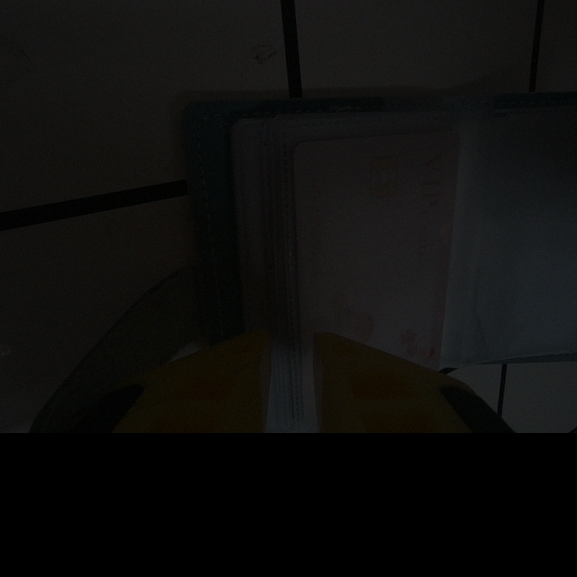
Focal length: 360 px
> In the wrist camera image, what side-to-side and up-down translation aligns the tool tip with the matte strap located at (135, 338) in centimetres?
3.9 left, 0.6 up
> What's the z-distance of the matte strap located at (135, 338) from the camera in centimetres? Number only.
8.8
